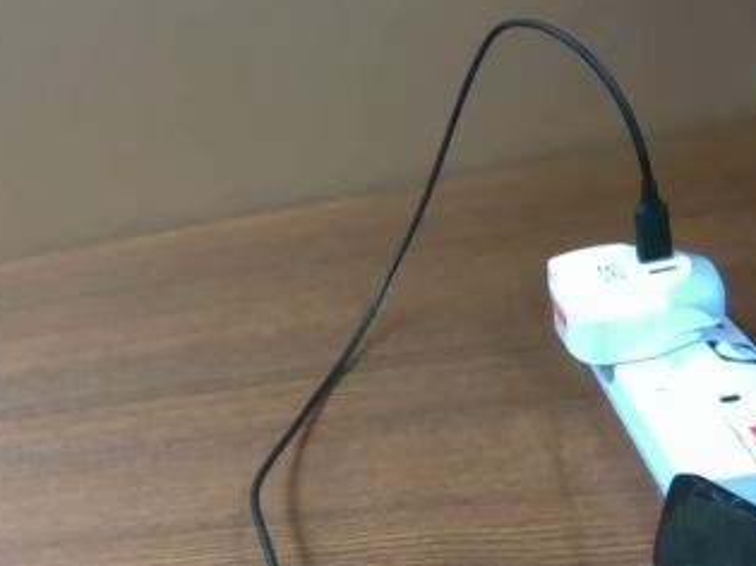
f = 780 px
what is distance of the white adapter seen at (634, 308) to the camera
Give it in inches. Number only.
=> 13.0
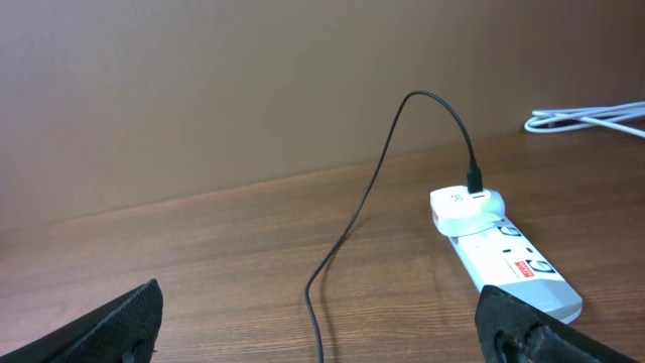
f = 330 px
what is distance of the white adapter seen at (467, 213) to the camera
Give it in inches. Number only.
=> 13.0
